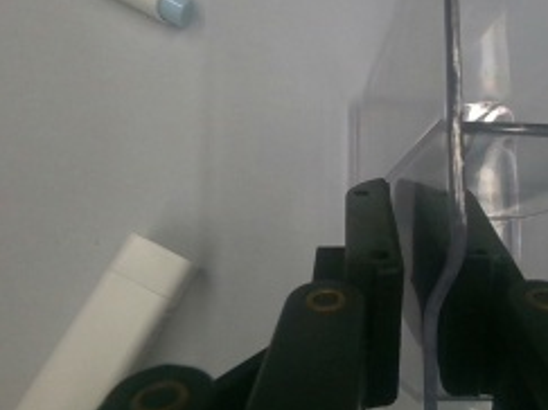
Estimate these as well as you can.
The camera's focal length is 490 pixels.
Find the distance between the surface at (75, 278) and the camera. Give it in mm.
161 millimetres
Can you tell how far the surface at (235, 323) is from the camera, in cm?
16.1 centimetres
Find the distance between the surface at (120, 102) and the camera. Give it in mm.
170 millimetres
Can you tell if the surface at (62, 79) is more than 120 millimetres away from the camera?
Yes
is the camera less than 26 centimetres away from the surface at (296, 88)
Yes
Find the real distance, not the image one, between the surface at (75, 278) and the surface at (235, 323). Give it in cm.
5.0 centimetres
